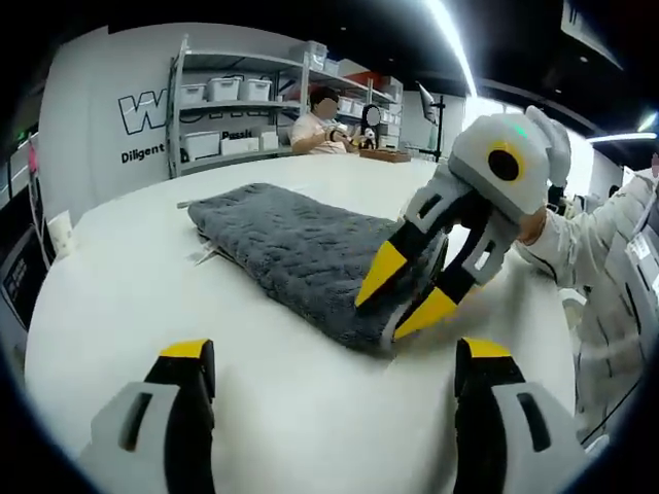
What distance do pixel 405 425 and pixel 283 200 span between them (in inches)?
12.55

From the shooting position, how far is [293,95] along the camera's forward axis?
2401 mm

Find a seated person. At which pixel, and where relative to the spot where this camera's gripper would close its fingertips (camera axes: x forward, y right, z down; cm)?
[319, 128], offset (135.1, -10.1, -95.6)

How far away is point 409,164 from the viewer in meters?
1.30

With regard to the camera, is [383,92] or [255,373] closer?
[255,373]

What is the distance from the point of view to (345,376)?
125 mm

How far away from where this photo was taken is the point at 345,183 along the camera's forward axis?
59.7 cm

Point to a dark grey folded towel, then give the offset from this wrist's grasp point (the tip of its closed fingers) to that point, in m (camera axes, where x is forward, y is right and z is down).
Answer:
(289, 241), offset (0.101, -0.043, -0.057)

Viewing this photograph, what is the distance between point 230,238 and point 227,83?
84.10 inches

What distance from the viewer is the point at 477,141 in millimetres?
108

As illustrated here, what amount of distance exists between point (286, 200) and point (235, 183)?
353mm

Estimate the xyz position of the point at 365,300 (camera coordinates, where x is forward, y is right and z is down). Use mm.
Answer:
(149, 22, 37)

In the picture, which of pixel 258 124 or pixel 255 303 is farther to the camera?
pixel 258 124

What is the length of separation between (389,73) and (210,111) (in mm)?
4468

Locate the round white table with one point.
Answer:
(125, 297)

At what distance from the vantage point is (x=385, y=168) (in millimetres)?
975

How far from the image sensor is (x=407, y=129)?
489.4cm

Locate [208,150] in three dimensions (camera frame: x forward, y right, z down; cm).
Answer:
(182.3, -129.4, -100.2)

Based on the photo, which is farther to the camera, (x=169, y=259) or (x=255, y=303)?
(x=169, y=259)

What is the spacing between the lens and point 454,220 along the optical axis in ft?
0.53
